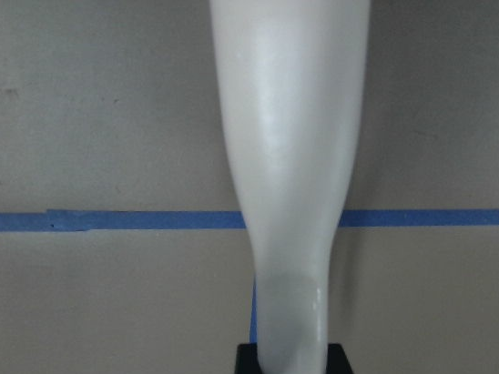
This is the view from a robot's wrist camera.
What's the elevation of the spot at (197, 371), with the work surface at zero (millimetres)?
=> 0 mm
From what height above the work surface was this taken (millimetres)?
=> 175 mm
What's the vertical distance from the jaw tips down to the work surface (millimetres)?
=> 67 mm
